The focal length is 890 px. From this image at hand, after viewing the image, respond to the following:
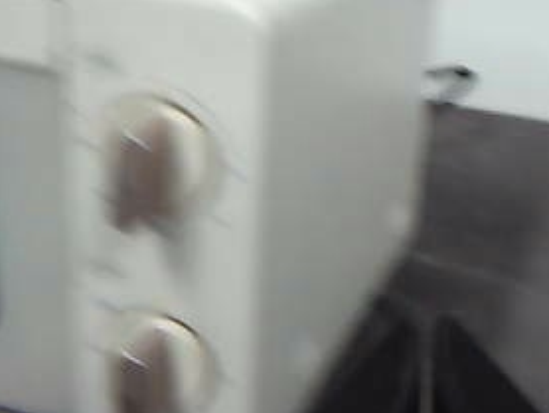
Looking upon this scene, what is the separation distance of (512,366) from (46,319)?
0.223 metres

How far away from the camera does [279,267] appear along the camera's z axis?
0.297m

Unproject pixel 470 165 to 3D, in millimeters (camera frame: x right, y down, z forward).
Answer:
(143, -30, 639)

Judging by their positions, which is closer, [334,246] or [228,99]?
[228,99]

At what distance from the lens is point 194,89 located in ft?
0.849

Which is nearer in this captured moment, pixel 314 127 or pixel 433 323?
pixel 314 127

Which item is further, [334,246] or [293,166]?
[334,246]

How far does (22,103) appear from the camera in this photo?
11.39 inches

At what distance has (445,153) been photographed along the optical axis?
0.657m

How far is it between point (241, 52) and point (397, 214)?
0.680 ft

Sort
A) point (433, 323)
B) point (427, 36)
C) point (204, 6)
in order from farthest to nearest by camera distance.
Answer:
point (433, 323), point (427, 36), point (204, 6)

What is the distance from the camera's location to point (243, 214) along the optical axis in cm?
27.2

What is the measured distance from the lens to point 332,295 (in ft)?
1.178

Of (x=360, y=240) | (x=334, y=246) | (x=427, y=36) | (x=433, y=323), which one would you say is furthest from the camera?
(x=433, y=323)

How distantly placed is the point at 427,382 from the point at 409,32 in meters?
0.172

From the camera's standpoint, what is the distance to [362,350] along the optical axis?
0.445 metres

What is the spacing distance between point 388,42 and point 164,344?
144 millimetres

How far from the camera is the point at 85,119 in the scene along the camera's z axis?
27.9 centimetres

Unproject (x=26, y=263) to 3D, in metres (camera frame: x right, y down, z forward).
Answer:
(-0.082, 0.018, 0.320)

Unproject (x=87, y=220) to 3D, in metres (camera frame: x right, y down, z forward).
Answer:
(-0.058, 0.004, 0.296)

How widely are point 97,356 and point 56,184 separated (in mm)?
62

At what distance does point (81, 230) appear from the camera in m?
0.299

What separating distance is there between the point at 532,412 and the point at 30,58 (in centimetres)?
22.0
